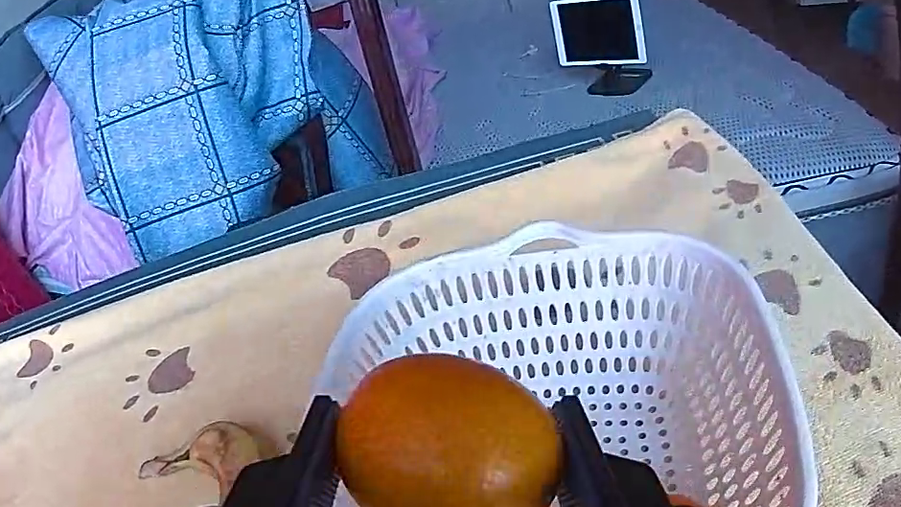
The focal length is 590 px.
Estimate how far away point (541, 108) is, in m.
1.390
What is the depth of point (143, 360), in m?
0.385
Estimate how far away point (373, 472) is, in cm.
10.4
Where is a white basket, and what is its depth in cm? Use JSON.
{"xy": [658, 331], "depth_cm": 24.9}
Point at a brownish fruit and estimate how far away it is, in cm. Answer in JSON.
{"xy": [445, 448], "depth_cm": 10.3}
